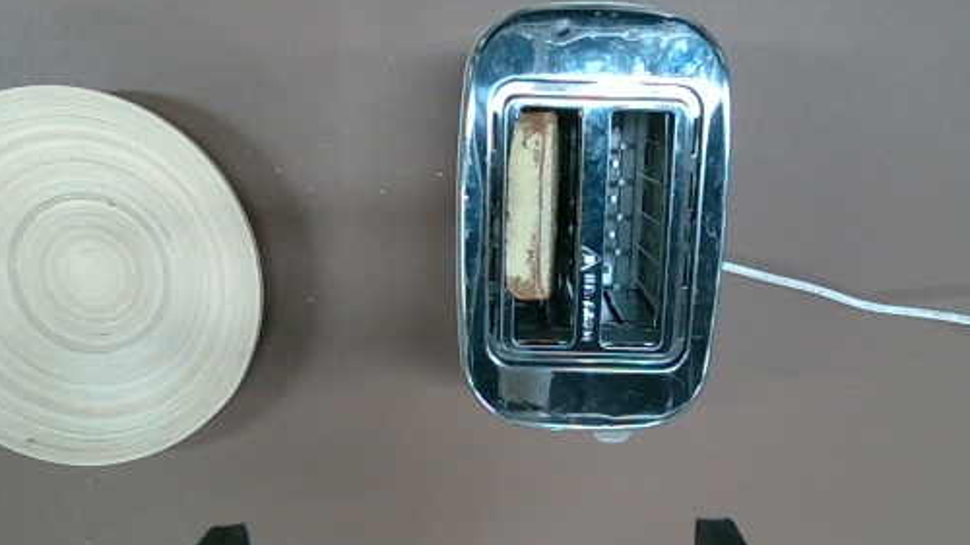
**Question:** What's the biggest dimension of the toaster?
1. 51.0cm
2. 104.7cm
3. 24.8cm
**Answer:** 3. 24.8cm

**Question:** Am I right that the toaster is wider than 10cm?
1. Yes
2. No
**Answer:** 1. Yes

**Question:** How much distance separates the camera from the plate?
1. 268.5cm
2. 163.6cm
3. 99.7cm
4. 60.8cm
**Answer:** 4. 60.8cm

